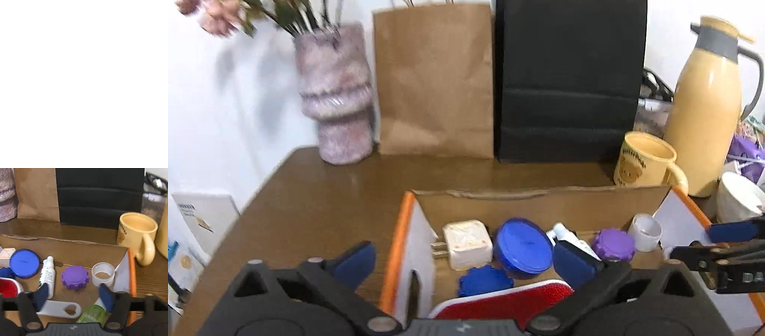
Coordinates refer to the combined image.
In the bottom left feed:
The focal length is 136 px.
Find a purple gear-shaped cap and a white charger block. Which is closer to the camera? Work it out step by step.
Purple gear-shaped cap: at (75, 277), depth ≈ 25.2 cm
White charger block: at (6, 256), depth ≈ 28.8 cm
Depths: 25.2 < 28.8
Answer: purple gear-shaped cap
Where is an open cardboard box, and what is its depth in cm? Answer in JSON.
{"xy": [59, 246], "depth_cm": 27.0}
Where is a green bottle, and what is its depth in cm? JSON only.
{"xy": [93, 313], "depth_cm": 18.4}
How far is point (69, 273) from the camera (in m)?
0.260
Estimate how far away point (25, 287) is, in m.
0.262
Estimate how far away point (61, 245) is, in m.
0.267
